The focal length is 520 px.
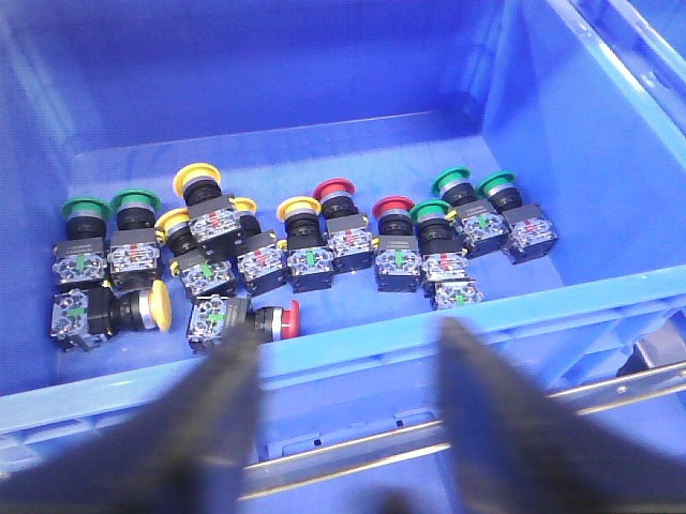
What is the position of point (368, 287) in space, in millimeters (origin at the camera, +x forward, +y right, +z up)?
(435, 20, -45)

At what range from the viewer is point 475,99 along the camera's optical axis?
1.770 feet

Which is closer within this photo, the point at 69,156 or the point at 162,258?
the point at 162,258

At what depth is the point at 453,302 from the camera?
0.394 m

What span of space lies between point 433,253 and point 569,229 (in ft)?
0.367

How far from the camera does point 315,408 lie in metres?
0.298

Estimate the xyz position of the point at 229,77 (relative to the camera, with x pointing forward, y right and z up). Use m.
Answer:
(0.469, -0.101, 0.138)

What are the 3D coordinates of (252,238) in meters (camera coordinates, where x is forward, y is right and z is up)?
(0.422, -0.073, -0.004)

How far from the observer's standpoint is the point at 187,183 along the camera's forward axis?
0.420 metres

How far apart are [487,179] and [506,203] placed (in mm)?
28

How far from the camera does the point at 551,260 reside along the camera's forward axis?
0.453 meters

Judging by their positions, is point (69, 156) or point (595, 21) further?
point (69, 156)

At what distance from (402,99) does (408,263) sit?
20.2 centimetres

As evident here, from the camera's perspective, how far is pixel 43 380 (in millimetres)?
352

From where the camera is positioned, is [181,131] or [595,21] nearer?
[595,21]

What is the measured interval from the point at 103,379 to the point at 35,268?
19.7 centimetres

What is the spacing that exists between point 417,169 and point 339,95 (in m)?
0.105

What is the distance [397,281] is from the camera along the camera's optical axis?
41.7 centimetres

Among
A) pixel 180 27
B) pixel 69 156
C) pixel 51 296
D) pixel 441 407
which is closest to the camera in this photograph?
pixel 441 407

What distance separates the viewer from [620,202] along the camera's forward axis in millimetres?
365

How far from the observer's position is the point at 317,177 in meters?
0.502

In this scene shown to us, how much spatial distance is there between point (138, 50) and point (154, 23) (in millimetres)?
30

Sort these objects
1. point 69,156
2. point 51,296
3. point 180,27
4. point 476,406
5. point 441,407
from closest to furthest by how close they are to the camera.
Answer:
point 476,406 < point 441,407 < point 51,296 < point 180,27 < point 69,156
